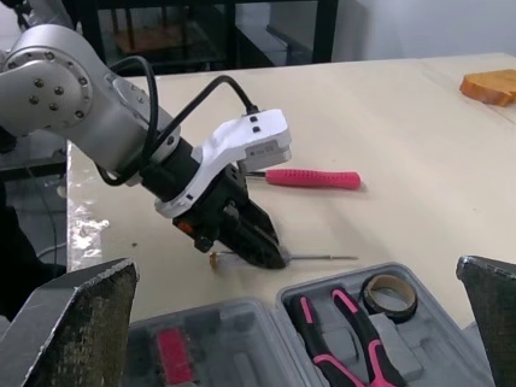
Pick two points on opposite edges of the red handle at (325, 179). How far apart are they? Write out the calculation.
Actual size ≈ 10.0 cm
Endpoints: (265, 176), (360, 181)
Size in pixels = sqrt((360 - 265)^2 + (181 - 176)^2) = 95 px
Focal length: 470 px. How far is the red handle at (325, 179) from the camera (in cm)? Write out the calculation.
Distance from the camera = focal length * actual size / size in pixels = 470 * 10.0 / 95 = 49.5 cm
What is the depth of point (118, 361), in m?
0.089
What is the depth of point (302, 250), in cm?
43.1
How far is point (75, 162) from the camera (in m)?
0.541
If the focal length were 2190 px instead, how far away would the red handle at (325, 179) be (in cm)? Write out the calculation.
Distance from the camera = focal length * actual size / size in pixels = 2190 * 10.0 / 95 = 230.5 cm
